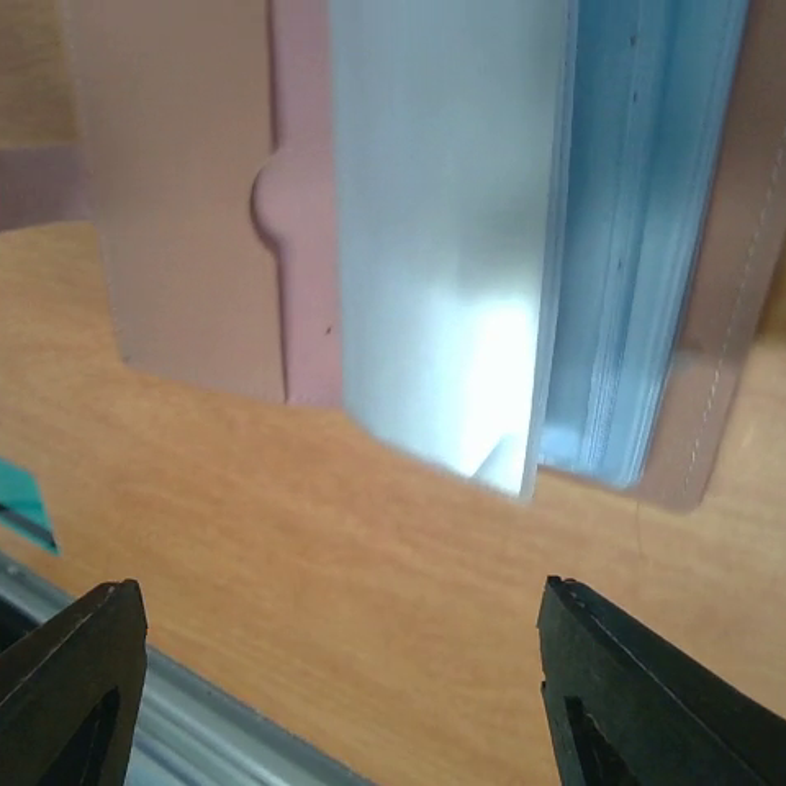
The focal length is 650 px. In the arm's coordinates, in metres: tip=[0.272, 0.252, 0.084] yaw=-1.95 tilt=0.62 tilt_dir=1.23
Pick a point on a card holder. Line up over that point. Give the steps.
Card holder: at (274, 293)
Going straight down, the gripper lands at: (478, 469)
Offset right in the image ≈ -0.065 m
Offset up in the image ≈ 0.020 m
Image right, in the arm's axes = (cos(yaw), sin(yaw)) = (cos(-1.95), sin(-1.95)) = (-0.370, -0.929)
Image up, in the arm's axes = (-sin(yaw), cos(yaw)) = (0.929, -0.370)
Move = offset right × image right + offset up × image up = -0.065 × (-0.370, -0.929) + 0.020 × (0.929, -0.370) = (0.043, 0.053) m
Goal = tip + move = (0.272, 0.252) + (0.043, 0.053) = (0.315, 0.305) m
Distance to move = √(0.043² + 0.053²) = 0.068 m
Lined up already (within 0.02 m)? 0.068 ≥ 0.02, so no
